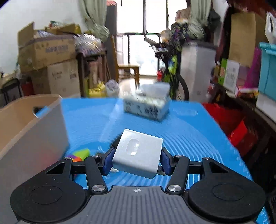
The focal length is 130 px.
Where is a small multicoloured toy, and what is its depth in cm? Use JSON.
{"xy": [80, 154], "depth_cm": 23.3}
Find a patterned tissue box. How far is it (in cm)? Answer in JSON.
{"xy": [146, 107], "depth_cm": 37.4}
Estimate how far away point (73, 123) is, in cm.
35.5
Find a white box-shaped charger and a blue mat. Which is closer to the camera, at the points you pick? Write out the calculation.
White box-shaped charger: at (138, 153), depth ~ 11.5 cm
Blue mat: at (190, 131), depth ~ 33.1 cm
Compare the depths: 11.5 < 33.1
Closer to the camera: white box-shaped charger
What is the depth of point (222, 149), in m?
0.26
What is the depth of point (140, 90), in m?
0.41
